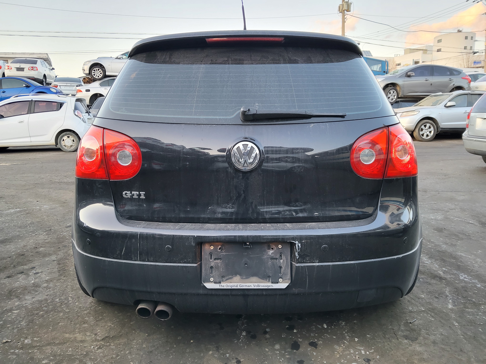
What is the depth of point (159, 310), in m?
1.474
